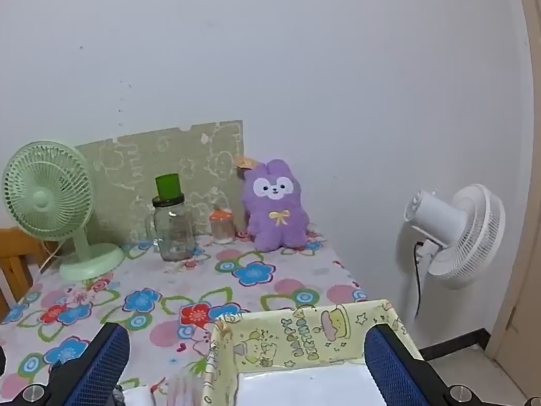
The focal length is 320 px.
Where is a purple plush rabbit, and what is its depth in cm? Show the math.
Pixel: (278, 220)
Edge pixels: (246, 210), (300, 201)
Size in the image = sqrt((300 - 246)**2 + (210 - 201)**2) = 55 px
Physical size ~ 12.4 cm
Distance from the camera = focal length * physical size / size in the image = 320 * 12.4 / 55 = 72.1 cm
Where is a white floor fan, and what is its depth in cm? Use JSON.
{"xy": [464, 229], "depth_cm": 65.3}
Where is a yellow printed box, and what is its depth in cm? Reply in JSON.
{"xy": [278, 341], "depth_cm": 33.8}
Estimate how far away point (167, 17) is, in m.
0.61
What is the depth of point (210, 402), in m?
0.23
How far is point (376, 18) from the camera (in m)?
0.63
